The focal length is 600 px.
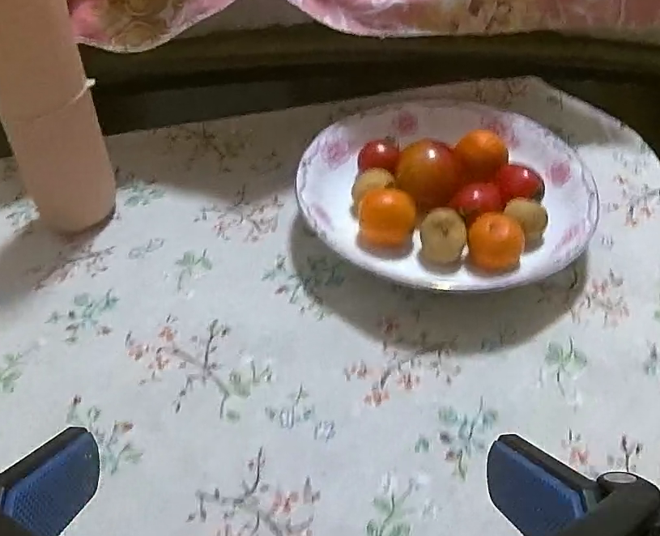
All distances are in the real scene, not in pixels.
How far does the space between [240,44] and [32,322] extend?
0.781 ft

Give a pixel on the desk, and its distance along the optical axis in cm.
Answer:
(219,369), 29.6 cm

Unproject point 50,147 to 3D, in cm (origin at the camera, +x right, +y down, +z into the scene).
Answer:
(-16.4, -7.3, 32.6)

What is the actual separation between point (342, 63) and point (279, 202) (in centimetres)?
11.4

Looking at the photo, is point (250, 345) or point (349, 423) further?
point (250, 345)

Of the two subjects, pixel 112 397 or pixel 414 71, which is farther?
pixel 414 71

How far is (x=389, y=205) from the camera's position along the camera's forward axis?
13.02 inches

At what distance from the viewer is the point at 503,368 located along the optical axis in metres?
0.290

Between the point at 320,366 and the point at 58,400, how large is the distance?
0.446 feet

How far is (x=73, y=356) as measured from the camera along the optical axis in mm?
302

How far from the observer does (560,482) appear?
103mm

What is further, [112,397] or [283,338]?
[283,338]

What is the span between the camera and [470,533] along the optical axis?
0.231 metres

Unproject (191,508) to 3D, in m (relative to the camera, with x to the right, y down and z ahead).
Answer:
(-0.059, 0.104, 0.243)

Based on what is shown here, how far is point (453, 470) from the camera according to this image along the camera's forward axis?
25.4 cm

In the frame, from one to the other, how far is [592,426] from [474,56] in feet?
0.898

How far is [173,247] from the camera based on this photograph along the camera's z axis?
36.3 cm

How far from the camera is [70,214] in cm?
36.2
